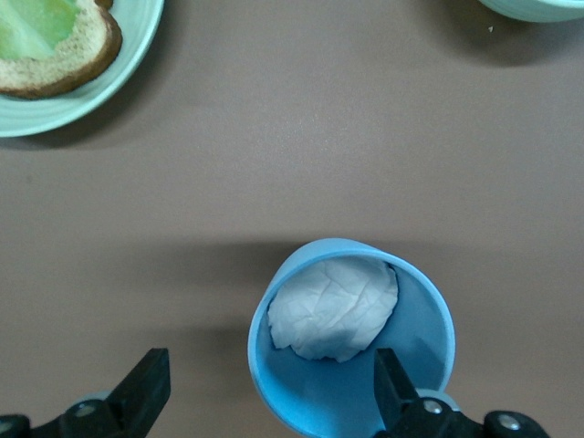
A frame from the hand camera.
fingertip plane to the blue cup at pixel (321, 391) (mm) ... 6
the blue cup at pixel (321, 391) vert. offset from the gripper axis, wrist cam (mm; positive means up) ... -20
